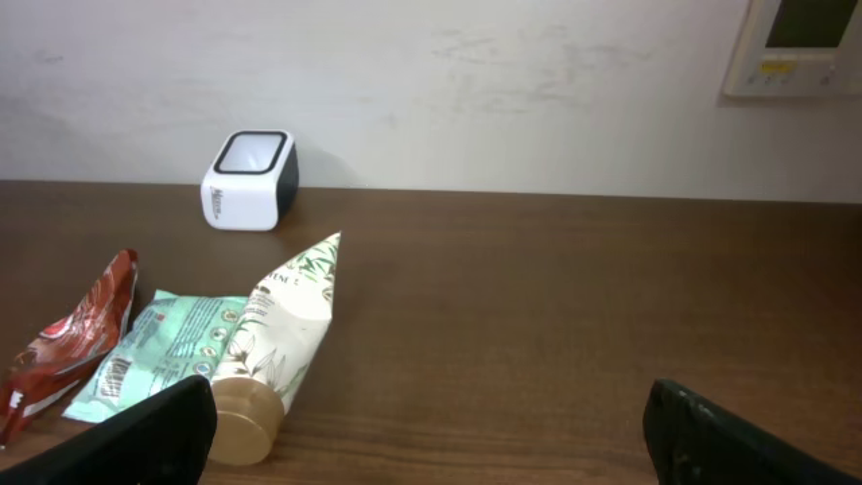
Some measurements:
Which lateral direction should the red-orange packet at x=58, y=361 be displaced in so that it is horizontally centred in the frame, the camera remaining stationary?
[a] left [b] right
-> b
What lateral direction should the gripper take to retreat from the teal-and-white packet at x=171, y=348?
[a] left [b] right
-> b
